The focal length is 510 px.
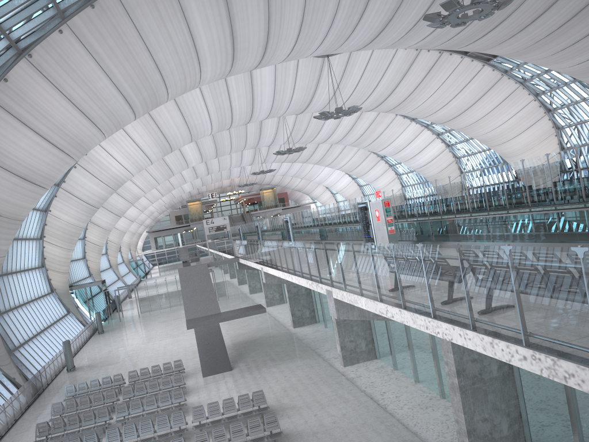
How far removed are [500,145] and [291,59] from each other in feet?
100

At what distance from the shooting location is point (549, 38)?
33482mm

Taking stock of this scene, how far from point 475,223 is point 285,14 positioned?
17052mm

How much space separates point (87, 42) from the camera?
21.9 metres

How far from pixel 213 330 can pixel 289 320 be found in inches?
302

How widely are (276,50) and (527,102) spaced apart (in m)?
30.3

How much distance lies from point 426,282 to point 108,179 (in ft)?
131

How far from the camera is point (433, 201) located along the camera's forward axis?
19.1m

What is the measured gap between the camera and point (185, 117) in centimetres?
4223

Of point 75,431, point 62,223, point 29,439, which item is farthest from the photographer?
point 62,223

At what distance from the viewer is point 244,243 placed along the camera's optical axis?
2605 cm

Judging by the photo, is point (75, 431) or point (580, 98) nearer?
point (75, 431)

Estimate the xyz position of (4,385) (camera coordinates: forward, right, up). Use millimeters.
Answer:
(25451, -14479, -8194)

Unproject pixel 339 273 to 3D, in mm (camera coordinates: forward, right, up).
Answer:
(11057, 966, -1128)

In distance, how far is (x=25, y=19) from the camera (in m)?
18.6

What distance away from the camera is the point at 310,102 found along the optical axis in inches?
1871

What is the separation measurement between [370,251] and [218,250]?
36.4 meters

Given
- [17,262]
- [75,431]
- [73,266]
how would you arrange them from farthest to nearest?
[73,266], [17,262], [75,431]

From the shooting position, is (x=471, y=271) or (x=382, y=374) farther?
(x=382, y=374)

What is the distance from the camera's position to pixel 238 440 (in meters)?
16.4

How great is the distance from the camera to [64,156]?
26354mm

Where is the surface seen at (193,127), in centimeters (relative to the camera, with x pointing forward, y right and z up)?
(4420, -875, 810)

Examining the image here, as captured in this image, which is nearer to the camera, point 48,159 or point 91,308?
point 48,159
